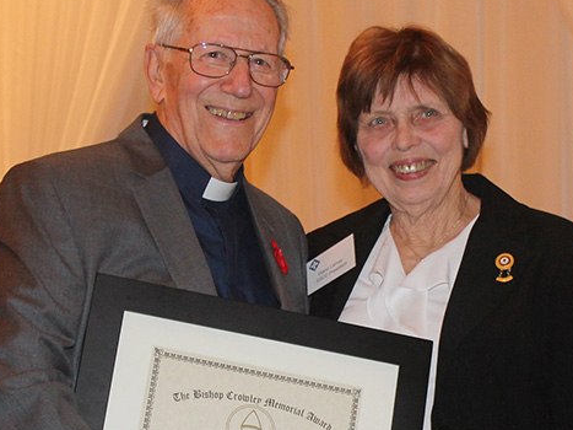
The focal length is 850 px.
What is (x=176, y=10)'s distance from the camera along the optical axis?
2.88 metres

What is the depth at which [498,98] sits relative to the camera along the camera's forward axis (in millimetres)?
5166

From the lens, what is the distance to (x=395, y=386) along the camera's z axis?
231 centimetres

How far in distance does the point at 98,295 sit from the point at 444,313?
121cm

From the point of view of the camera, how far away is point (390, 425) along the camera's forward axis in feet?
7.50

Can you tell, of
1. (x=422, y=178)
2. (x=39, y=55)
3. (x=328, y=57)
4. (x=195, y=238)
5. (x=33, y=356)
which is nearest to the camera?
(x=33, y=356)

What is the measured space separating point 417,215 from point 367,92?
0.49 meters

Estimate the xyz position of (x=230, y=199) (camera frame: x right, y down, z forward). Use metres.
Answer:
(-0.20, -0.05, 3.02)

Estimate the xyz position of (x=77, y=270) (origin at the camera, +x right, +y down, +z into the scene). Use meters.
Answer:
(-0.56, 0.15, 2.29)

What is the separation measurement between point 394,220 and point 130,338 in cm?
145

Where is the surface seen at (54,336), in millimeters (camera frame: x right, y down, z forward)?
(-596, 311, 2192)

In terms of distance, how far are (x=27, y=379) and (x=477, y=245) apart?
158 cm

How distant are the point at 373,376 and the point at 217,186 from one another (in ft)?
3.07

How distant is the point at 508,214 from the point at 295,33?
131 inches

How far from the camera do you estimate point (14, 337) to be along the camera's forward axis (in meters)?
2.12

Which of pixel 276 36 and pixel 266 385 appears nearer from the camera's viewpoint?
pixel 266 385

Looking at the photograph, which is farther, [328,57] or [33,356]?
[328,57]

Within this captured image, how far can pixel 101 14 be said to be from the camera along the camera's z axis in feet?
15.2

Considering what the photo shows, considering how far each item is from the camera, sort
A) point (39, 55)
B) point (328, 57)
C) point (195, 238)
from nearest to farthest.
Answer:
point (195, 238), point (39, 55), point (328, 57)

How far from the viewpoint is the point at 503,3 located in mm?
5156

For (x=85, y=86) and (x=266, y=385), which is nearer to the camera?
(x=266, y=385)

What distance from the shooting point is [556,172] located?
501 centimetres

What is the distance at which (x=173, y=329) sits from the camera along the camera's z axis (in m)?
2.23
